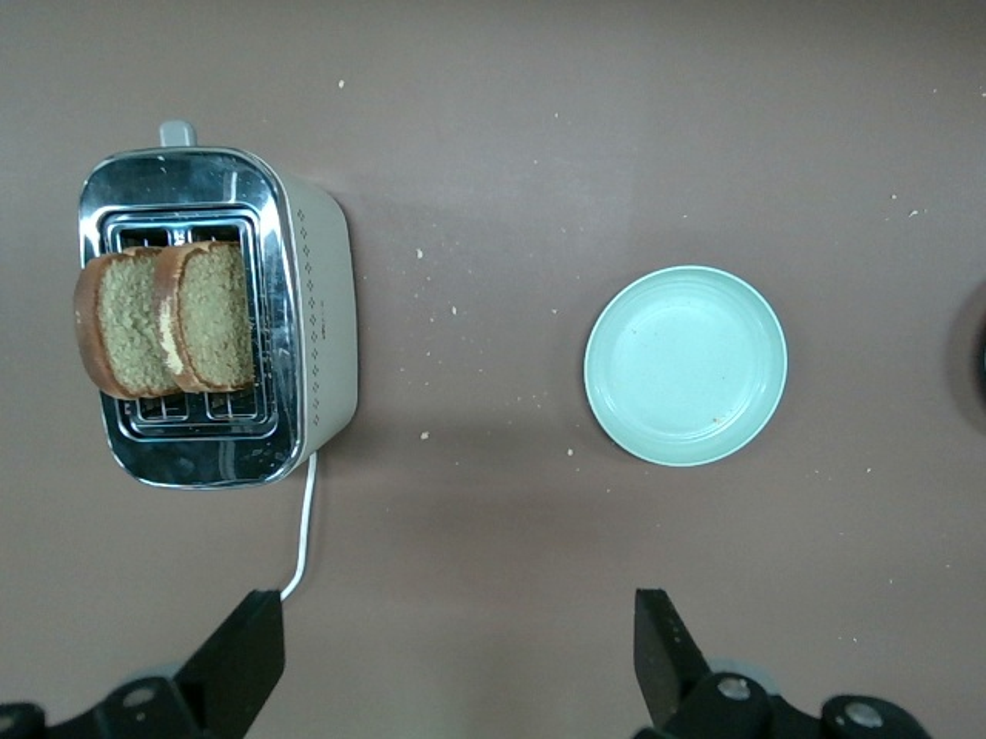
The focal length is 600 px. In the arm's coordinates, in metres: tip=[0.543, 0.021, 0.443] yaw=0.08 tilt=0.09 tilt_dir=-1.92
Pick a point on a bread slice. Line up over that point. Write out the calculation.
Bread slice: pixel (201, 277)
Where the gripper would land: (504, 362)
Gap right in the image ≈ -0.198 m
Gap up in the image ≈ 0.091 m
Image right, in the arm's axes = (cos(yaw), sin(yaw)) = (cos(0.08), sin(0.08)) = (0.997, 0.080)
Image up, in the arm's axes = (-sin(yaw), cos(yaw)) = (-0.080, 0.997)
Move = gap right * image right + gap up * image up = -0.198 * (0.997, 0.080) + 0.091 * (-0.080, 0.997) = (-0.205, 0.075) m
Target = tip + move = (0.543, 0.021) + (-0.205, 0.075) = (0.338, 0.096) m
Length of the move = sqrt((-0.205)^2 + 0.075^2) = 0.218 m
Lined up already (within 0.02 m)? 0.218 >= 0.02, so no
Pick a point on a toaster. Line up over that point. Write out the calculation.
Toaster: pixel (176, 193)
Where the gripper would land: (504, 362)
Gap right in the image ≈ -0.221 m
Gap up in the image ≈ 0.150 m
Image right, in the arm's axes = (cos(yaw), sin(yaw)) = (cos(0.08), sin(0.08)) = (0.997, 0.080)
Image up, in the arm's axes = (-sin(yaw), cos(yaw)) = (-0.080, 0.997)
Move = gap right * image right + gap up * image up = -0.221 * (0.997, 0.080) + 0.150 * (-0.080, 0.997) = (-0.232, 0.132) m
Target = tip + move = (0.543, 0.021) + (-0.232, 0.132) = (0.311, 0.153) m
Length of the move = sqrt((-0.232)^2 + 0.132^2) = 0.267 m
Lined up already (within 0.02 m)? 0.267 >= 0.02, so no
